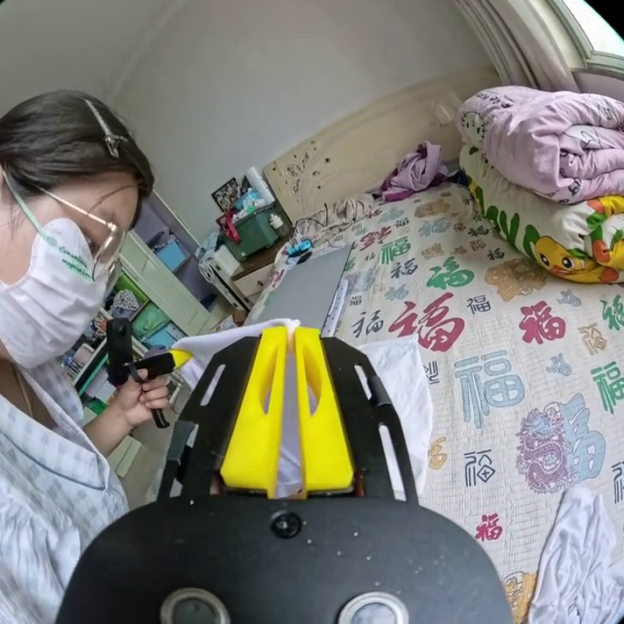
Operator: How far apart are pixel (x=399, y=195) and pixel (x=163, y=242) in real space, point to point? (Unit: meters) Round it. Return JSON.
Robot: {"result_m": 2.8}
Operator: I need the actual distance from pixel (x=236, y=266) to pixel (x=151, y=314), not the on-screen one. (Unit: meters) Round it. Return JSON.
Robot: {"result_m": 1.2}
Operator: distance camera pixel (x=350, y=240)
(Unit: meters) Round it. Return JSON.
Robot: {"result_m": 1.5}
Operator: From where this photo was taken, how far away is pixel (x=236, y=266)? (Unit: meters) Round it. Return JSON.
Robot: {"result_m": 2.4}
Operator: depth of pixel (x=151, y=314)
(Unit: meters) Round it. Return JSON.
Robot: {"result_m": 2.4}
